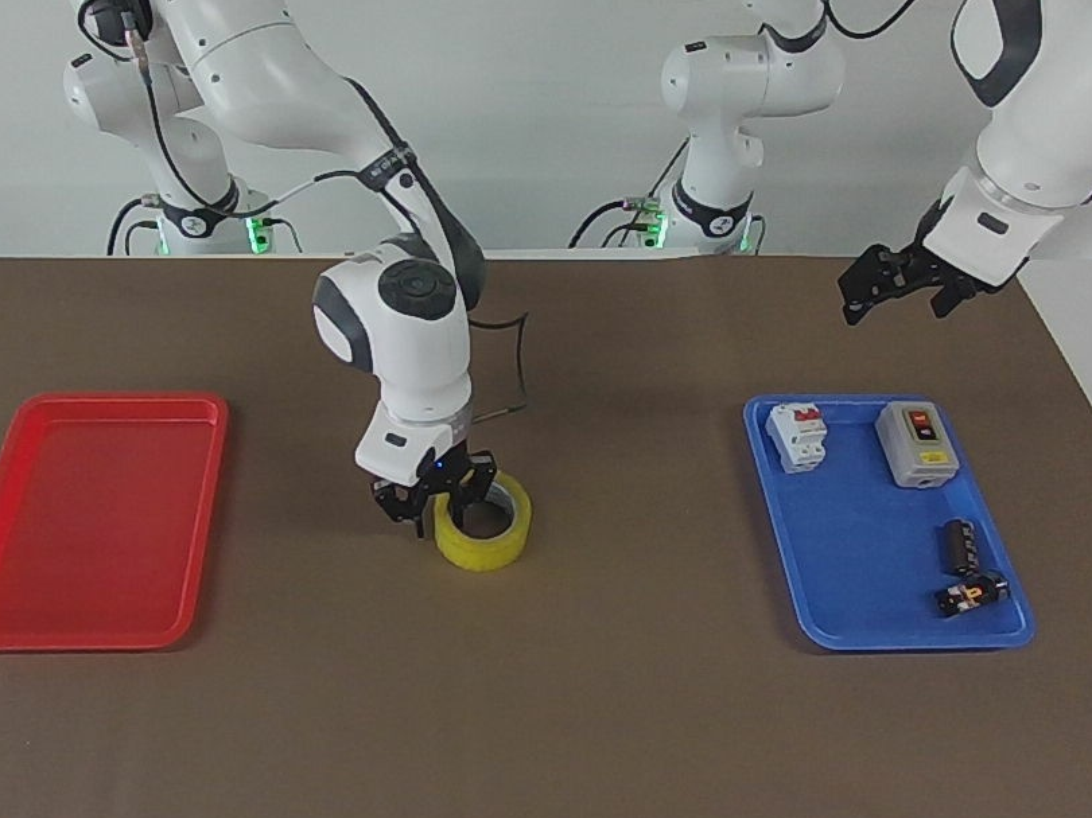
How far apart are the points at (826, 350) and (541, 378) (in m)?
0.40
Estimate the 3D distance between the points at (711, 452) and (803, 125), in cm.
113.1
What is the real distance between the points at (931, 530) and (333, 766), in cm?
73.7
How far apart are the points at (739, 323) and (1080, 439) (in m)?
0.45
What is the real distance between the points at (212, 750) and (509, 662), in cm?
31.5
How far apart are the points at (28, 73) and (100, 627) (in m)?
1.26
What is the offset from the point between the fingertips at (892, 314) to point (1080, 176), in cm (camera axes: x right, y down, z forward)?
0.7, -6.6, -23.8
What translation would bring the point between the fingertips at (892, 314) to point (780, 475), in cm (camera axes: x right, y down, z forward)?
-3.1, 17.3, 20.4
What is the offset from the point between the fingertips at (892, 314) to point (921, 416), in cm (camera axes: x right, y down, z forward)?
14.4, 10.0, 20.7
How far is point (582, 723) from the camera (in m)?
0.85
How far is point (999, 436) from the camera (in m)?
1.07
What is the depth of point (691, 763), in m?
0.83
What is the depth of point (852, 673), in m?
0.88
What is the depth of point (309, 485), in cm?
101.3
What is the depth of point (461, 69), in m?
1.68
